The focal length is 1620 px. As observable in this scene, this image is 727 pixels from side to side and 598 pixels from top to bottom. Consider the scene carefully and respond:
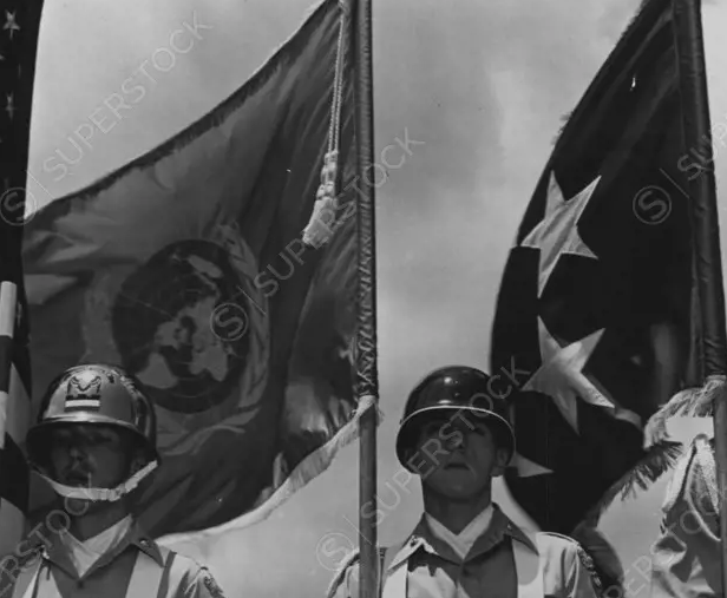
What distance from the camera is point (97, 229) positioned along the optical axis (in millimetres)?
7299

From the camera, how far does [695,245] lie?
6.56m

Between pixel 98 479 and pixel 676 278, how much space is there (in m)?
2.52

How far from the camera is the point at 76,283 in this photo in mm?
7238

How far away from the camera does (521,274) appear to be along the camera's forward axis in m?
7.03

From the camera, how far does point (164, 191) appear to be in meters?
7.33

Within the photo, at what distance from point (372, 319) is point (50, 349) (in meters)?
1.50

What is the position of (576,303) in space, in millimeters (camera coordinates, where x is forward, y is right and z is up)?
(6866, 907, -20)

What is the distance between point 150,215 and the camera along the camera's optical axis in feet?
24.0

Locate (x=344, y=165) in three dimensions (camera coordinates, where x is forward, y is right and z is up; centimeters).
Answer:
(704, -8, 58)

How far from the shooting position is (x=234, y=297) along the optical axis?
712 centimetres

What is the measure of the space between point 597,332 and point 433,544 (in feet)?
4.13

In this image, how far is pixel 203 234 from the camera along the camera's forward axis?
7253mm

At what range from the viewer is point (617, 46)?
278 inches

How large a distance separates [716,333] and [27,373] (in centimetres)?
296

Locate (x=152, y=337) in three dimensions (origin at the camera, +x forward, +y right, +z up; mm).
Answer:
(7111, -921, -171)

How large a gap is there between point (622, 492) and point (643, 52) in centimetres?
190

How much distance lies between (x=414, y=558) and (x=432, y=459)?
1.27ft
